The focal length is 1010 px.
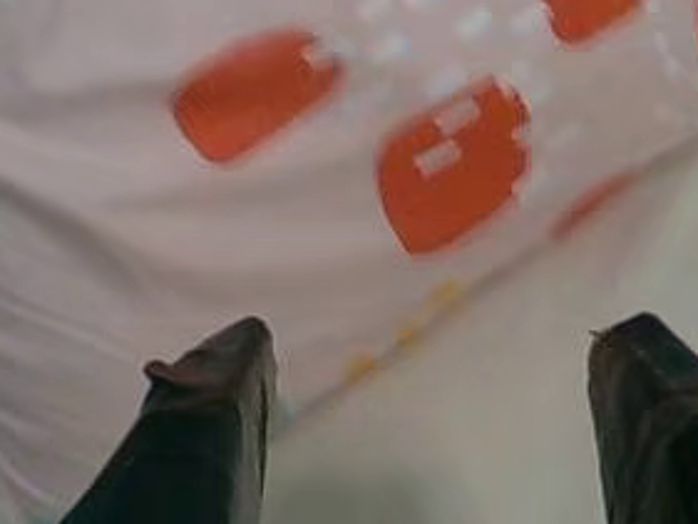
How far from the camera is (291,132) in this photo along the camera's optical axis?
34.0 centimetres

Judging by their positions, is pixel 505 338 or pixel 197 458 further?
pixel 505 338

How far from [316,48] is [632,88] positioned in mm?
144

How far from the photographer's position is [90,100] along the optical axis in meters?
0.314

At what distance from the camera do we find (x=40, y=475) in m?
0.384

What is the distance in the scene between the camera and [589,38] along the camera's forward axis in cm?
38.6

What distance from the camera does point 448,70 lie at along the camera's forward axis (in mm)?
357

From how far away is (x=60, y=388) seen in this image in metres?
0.356

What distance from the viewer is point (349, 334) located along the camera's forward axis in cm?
39.1

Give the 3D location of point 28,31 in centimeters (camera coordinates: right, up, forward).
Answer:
(-9.8, 7.1, 30.3)

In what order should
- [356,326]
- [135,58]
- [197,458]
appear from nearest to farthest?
[197,458]
[135,58]
[356,326]

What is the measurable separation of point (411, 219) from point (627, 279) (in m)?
0.121

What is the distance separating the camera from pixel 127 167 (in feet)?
1.063

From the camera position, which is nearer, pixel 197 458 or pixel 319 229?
pixel 197 458

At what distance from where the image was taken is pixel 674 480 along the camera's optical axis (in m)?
0.079

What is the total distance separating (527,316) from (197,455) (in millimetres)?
373

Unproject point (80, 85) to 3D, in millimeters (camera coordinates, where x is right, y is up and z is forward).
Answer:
(-84, 55, 312)

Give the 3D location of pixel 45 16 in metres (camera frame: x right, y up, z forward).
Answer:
(-0.093, 0.075, 0.303)

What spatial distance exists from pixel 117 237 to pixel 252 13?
85 mm

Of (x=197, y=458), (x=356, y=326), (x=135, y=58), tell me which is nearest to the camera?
(x=197, y=458)

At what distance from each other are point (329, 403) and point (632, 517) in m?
0.341

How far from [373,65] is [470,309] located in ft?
0.475

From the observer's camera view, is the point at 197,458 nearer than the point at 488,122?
Yes
